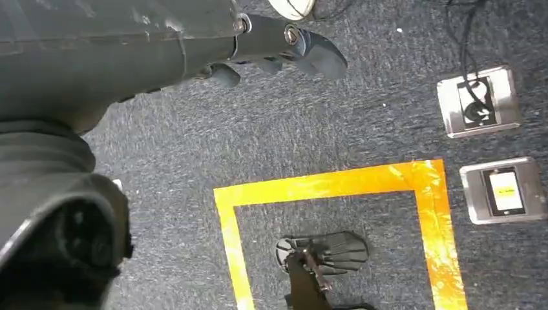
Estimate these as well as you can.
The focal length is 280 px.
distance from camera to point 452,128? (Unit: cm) 52.9cm
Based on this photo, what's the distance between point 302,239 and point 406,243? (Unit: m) 0.236m
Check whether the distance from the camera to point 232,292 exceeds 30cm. yep
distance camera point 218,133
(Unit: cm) 77.0cm
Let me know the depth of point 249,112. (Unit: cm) 71.9cm
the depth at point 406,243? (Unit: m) 0.587m
